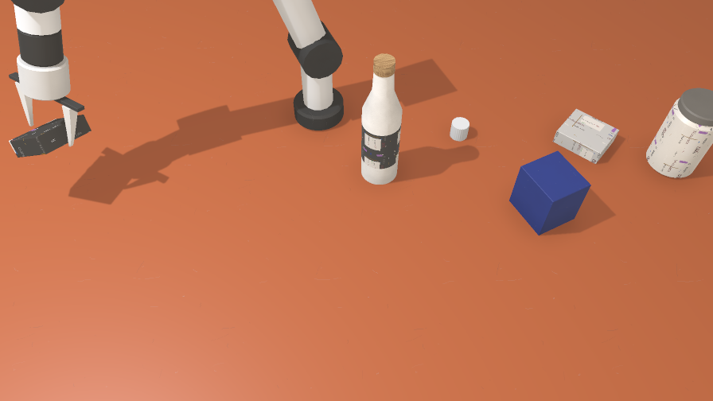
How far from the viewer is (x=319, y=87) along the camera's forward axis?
0.98m

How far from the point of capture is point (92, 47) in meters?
1.18

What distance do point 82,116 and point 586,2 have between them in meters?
1.03

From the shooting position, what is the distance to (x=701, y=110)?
2.901ft

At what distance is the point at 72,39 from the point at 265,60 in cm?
40.1

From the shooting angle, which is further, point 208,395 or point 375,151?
point 375,151

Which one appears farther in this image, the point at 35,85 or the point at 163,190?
the point at 163,190

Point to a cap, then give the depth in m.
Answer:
(459, 129), 1.007 m

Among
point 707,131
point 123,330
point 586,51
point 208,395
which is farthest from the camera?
point 586,51

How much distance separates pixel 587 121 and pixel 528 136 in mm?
101

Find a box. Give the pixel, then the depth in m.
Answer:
(47, 138), 0.829 m

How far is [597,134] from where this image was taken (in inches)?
39.47

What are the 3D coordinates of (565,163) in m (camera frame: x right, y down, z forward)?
(0.312, -0.055, 0.885)

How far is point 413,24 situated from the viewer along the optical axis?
1.23 meters

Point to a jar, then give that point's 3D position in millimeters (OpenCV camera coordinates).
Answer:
(683, 134), at (502, -101, 907)

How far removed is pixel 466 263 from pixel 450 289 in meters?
0.05

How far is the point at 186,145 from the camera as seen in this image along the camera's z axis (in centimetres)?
102.3

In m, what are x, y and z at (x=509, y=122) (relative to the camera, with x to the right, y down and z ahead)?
(0.274, -0.139, 1.057)

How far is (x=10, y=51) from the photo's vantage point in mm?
1176

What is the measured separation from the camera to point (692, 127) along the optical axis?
2.920 feet
